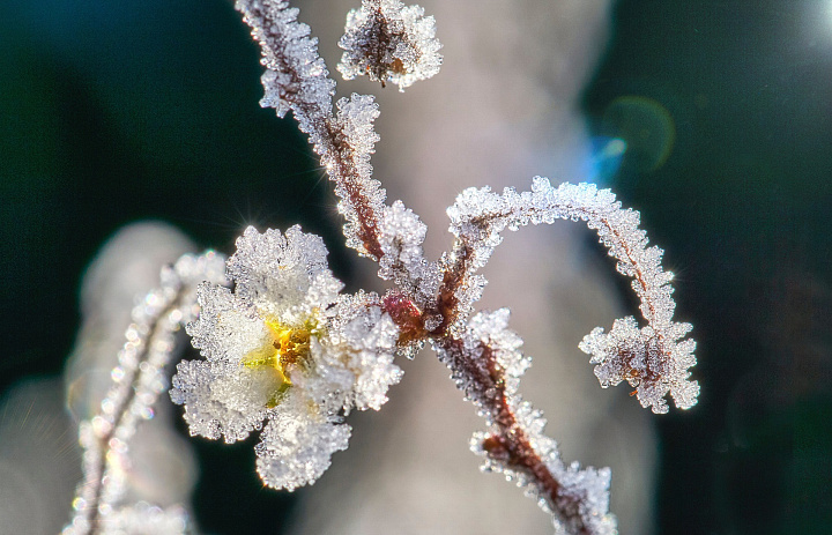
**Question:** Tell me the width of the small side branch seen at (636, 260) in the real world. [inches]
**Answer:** Probably around 0.4 in.

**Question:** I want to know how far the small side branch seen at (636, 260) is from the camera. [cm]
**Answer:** Roughly 3.8 cm from the viewpoint.

